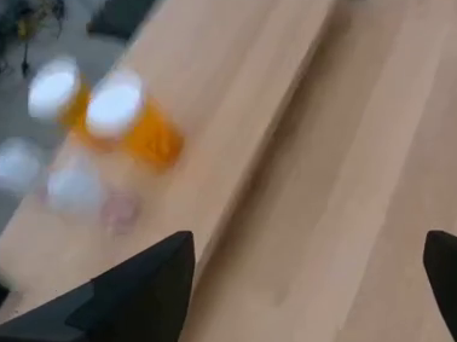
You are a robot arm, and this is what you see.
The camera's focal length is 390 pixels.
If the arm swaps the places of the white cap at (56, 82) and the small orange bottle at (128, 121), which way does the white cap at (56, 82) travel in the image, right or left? right
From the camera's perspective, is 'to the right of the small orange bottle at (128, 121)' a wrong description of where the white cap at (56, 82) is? yes
